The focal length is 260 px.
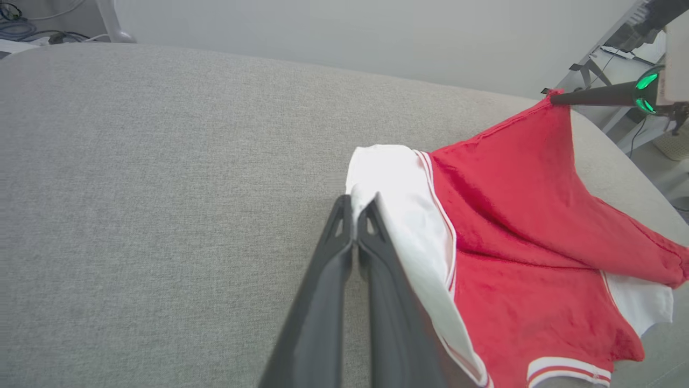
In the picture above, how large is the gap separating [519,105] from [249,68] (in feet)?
1.650

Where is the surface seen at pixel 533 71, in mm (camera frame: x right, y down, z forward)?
(560, -335, 752)

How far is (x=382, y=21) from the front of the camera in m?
0.586

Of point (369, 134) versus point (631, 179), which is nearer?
point (369, 134)

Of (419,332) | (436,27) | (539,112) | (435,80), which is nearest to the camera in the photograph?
(419,332)

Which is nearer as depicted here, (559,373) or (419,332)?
(419,332)

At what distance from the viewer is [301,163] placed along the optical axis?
0.892 feet

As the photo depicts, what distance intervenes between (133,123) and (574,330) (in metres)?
0.480

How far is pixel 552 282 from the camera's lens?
0.264 metres

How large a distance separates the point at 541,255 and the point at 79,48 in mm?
609

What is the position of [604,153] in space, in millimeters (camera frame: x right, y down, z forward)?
(506, -62, 486)

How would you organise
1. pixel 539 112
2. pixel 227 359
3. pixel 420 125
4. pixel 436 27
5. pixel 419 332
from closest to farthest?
pixel 419 332, pixel 227 359, pixel 539 112, pixel 420 125, pixel 436 27

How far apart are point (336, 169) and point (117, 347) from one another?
218mm

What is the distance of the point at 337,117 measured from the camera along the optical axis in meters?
0.328

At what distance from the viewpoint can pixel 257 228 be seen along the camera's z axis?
0.222m

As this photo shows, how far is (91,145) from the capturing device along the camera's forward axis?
0.232 metres

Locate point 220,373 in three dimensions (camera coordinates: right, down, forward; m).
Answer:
(-0.081, 0.124, 0.168)

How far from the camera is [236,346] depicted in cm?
17.7

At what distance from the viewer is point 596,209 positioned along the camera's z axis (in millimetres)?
317

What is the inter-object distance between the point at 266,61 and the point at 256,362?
1.218 ft

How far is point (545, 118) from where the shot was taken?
0.287 meters

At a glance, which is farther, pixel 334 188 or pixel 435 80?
pixel 435 80

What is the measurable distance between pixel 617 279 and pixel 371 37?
616 millimetres
